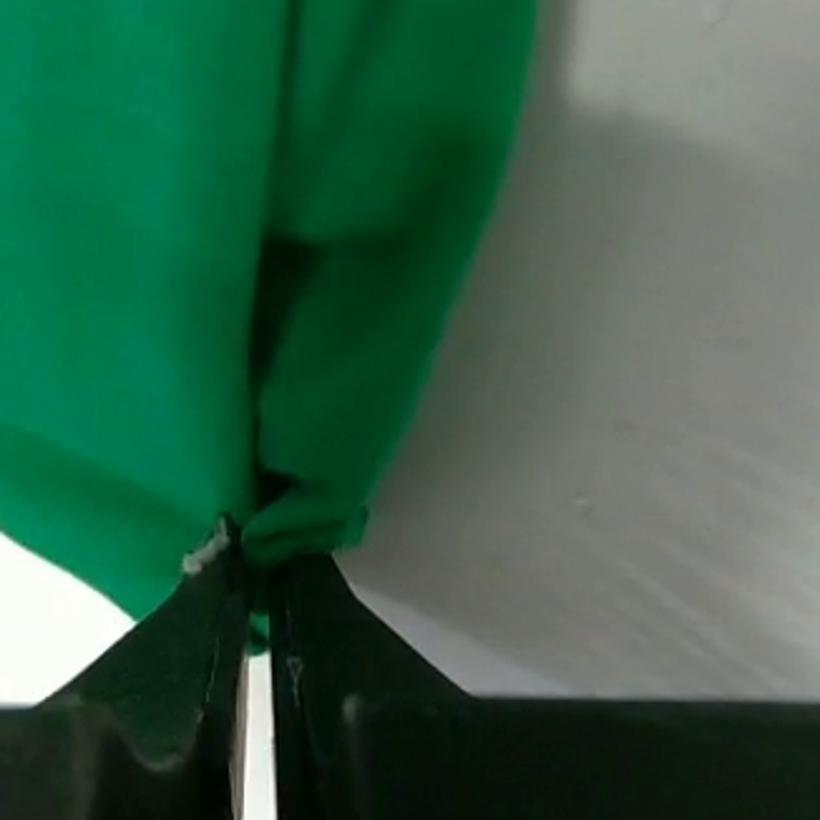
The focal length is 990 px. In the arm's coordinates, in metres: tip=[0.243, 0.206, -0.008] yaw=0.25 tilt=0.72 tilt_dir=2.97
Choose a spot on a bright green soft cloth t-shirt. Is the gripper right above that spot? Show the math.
Bright green soft cloth t-shirt: pixel (38, 134)
Spot straight below the gripper: (273, 524)
Offset right in the image ≈ -0.028 m
Offset up in the image ≈ 0.059 m
Image right, in the arm's axes = (cos(yaw), sin(yaw)) = (cos(0.25), sin(0.25)) = (0.969, 0.247)
Image up, in the arm's axes = (-sin(yaw), cos(yaw)) = (-0.247, 0.969)
Move = offset right * image right + offset up * image up = -0.028 * (0.969, 0.247) + 0.059 * (-0.247, 0.969) = (-0.042, 0.050) m
Goal = tip + move = (0.243, 0.206) + (-0.042, 0.050) = (0.201, 0.256) m
Distance to move = sqrt((-0.042)^2 + 0.050^2) = 0.065 m
Lined up (within 0.02 m)? 0.065 >= 0.02, so no
